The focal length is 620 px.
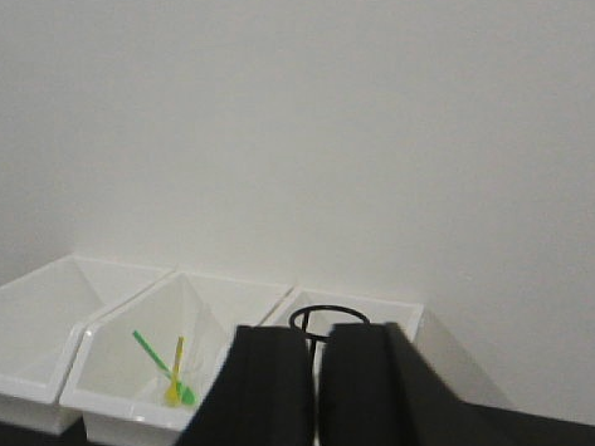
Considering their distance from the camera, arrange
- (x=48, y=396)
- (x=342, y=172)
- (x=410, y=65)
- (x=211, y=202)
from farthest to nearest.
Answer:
1. (x=211, y=202)
2. (x=342, y=172)
3. (x=410, y=65)
4. (x=48, y=396)

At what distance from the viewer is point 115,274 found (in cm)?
82.3

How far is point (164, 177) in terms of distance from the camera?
2.545ft

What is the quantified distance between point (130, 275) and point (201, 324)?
4.58 inches

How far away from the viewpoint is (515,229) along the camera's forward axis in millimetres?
663

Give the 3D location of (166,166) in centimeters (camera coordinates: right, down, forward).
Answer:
(-16.2, -7.0, 77.1)

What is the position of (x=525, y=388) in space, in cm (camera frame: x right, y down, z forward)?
(25.7, 18.8, 70.6)

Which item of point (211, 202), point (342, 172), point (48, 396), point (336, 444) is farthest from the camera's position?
point (211, 202)

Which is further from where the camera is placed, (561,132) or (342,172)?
(342,172)

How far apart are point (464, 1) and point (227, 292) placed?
433 mm

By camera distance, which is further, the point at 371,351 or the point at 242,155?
the point at 242,155

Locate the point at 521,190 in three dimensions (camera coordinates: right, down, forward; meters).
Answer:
(0.236, -0.035, 0.651)

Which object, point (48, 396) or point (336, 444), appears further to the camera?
point (48, 396)

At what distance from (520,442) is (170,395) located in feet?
1.227

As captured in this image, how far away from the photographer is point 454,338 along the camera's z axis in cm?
71.6

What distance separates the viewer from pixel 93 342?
2.055 ft

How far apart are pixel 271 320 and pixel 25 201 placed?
0.403 meters

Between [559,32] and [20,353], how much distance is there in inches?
27.12

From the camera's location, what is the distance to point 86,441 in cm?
63.7

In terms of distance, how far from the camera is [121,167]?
79.0cm

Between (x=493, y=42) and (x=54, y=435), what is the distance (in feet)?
1.959

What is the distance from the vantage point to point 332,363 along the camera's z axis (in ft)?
0.327

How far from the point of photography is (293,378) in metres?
0.095
